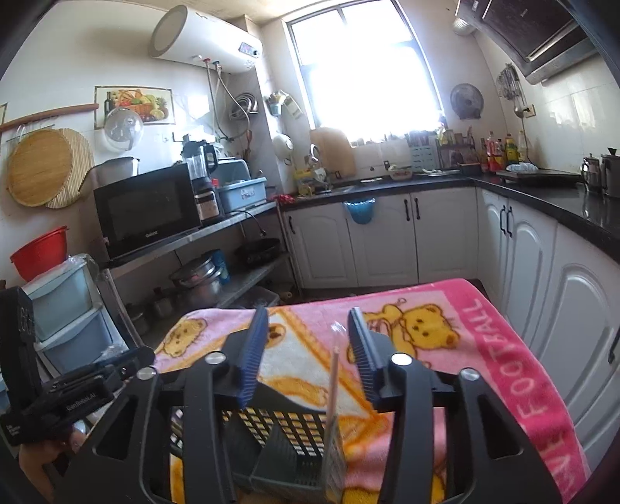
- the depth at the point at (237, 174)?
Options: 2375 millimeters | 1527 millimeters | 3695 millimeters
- 1527 millimeters
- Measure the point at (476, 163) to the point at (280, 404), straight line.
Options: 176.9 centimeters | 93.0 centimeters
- 176.9 centimeters
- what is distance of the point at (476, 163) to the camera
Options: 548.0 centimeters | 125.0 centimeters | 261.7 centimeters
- 125.0 centimeters
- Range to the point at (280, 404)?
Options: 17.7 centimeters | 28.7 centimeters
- 17.7 centimeters
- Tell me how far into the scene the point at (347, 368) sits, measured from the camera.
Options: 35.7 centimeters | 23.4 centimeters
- 35.7 centimeters
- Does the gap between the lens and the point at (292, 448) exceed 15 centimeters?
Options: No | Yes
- Yes
